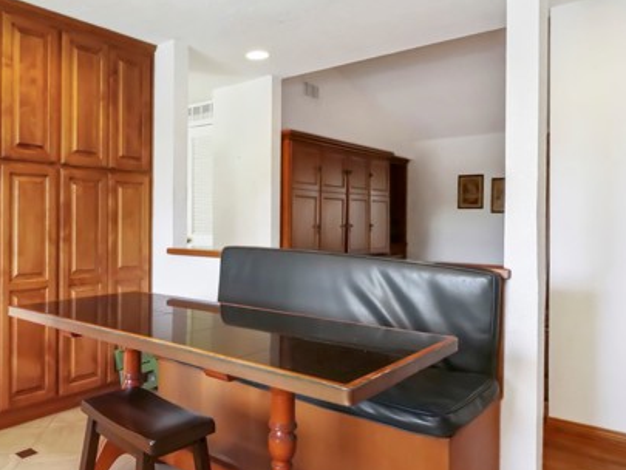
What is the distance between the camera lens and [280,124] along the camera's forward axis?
4.54 meters

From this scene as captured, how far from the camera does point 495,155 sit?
626cm

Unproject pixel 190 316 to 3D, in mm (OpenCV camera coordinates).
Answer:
(-466, 307, 1853)

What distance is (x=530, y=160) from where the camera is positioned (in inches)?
86.4

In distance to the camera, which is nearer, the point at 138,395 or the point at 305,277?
the point at 138,395

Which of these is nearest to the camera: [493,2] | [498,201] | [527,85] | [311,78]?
[527,85]

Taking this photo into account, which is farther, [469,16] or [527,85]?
[469,16]

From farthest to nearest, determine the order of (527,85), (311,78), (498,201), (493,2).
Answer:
(498,201)
(311,78)
(493,2)
(527,85)

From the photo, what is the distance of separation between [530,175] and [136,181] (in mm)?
2432

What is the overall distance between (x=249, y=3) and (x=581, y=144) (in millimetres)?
2016

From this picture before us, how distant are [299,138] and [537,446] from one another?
124 inches

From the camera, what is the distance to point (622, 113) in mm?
2943

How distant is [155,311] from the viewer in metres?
1.91

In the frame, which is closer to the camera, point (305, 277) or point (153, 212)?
point (305, 277)

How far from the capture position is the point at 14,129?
2.65 metres

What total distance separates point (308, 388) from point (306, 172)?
372 cm

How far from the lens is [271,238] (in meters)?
4.40

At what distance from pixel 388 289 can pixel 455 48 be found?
3.40 metres

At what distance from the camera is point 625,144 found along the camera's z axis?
294 centimetres

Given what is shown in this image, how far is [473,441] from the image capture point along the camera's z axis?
6.47 ft

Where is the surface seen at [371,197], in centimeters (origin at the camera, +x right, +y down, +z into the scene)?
(63, -42, 584)

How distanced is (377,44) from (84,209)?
7.59 ft

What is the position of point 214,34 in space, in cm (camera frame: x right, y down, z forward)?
(-68, -135, 335)
